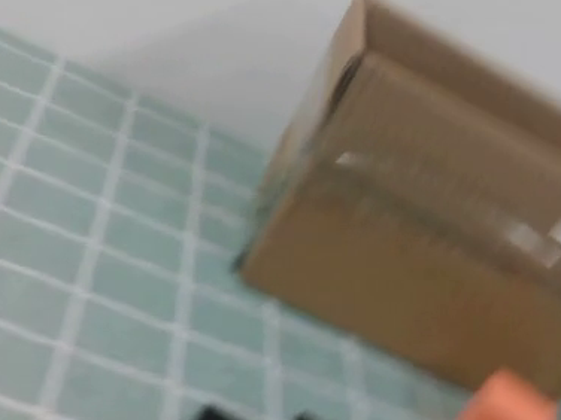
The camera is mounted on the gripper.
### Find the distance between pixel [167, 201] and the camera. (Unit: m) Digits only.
0.500

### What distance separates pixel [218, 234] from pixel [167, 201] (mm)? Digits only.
33

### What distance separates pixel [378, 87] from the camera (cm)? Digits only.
41.5

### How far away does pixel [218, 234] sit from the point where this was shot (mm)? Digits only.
497

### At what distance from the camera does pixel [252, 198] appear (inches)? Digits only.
21.7

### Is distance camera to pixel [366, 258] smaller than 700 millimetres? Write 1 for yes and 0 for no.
1

